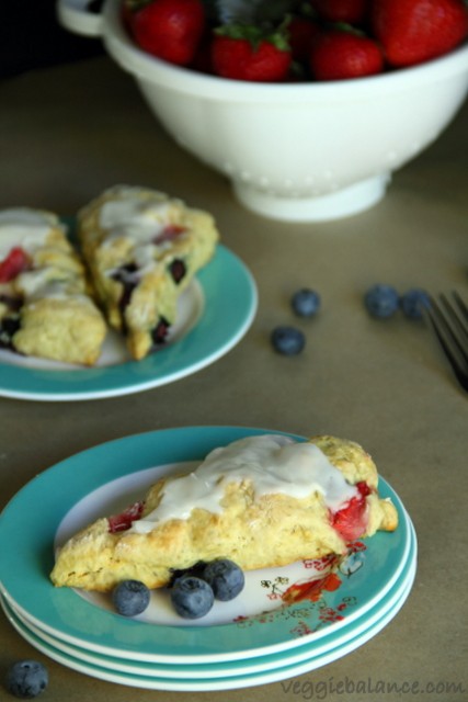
What's the real length of the red strawberry chunk at (353,514), longest dimension in cm? Answer in JSON. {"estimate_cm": 2.1}
What's the real length of the baked golden crust at (225,529), longest dimension in cm? Answer in JSON. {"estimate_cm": 12.2}
What's the real length of the bowl pedestal base, longest dimension in cm? Answer in JSON. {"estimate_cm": 7.4}
How wide do my fingers need to spread to hold the blueberry at (224,578) in cm? Answer in JSON. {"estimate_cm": 1.5}
Hey, which is nearer the camera, the bowl pedestal base or the blueberry at (224,578)? Answer in JSON. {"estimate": "blueberry"}
Which is farther from the spot the photo was taken from, the strawberry at (250,54) or the baked golden crust at (225,529)? Answer in JSON. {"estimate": "strawberry"}
what is distance of the drizzled icing at (254,467) to the camera
[cm] Answer in JSON. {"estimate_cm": 62.4}
